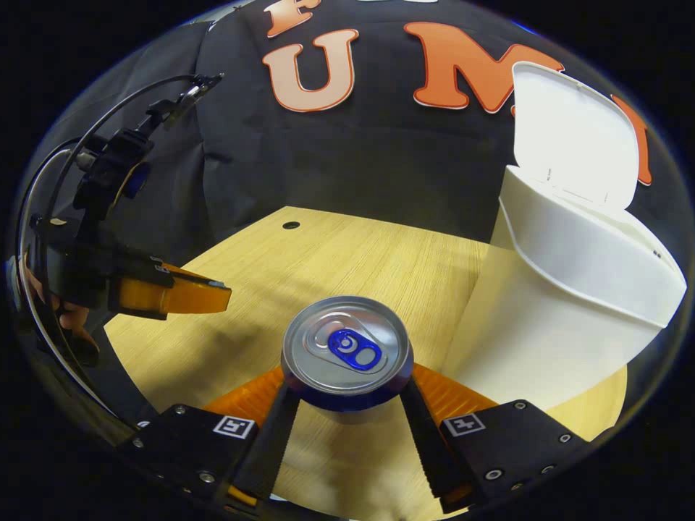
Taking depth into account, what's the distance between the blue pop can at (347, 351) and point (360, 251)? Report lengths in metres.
About 0.455 m.
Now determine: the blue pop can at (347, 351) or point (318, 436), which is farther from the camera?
Point (318, 436), I'd say.
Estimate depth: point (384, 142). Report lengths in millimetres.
The depth is 487 mm.
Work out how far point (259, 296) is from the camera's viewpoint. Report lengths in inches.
Looks like 16.7 in.
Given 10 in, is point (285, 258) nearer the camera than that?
nope
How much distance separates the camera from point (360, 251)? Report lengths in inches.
It's roughly 21.6 in from the lens.
